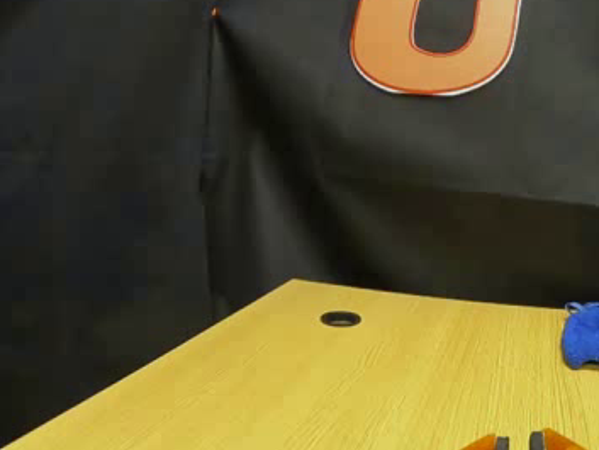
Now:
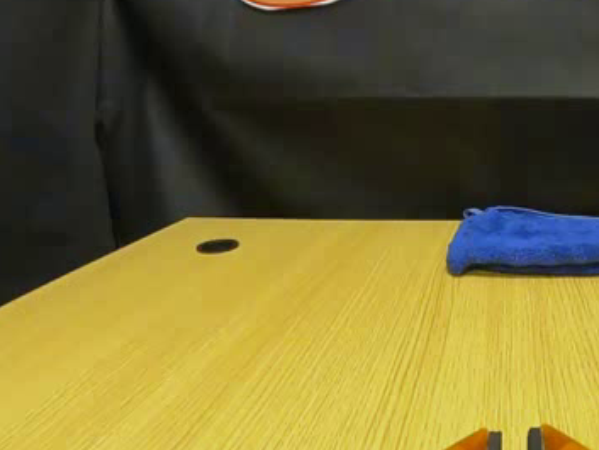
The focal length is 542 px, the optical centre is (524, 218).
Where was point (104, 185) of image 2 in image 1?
[205, 238]
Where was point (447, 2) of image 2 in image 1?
[563, 109]
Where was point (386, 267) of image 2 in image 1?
[508, 356]
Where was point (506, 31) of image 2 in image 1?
out of view
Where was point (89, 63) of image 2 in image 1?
[196, 113]
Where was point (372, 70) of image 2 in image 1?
[492, 166]
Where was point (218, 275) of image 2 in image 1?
[343, 350]
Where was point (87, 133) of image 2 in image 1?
[190, 183]
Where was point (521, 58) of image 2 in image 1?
out of view
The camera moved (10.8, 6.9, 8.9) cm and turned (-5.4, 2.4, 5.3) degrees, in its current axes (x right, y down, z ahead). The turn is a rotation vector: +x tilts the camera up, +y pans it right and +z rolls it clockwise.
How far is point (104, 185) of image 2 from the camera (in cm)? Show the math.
Same point in image 1: (205, 238)
Lens distortion: too large to triangulate
Depth by eye ≈ 67.0 cm
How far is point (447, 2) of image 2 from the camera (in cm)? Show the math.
Same point in image 1: (563, 109)
Lens distortion: too large to triangulate
Depth by eye ≈ 64.5 cm
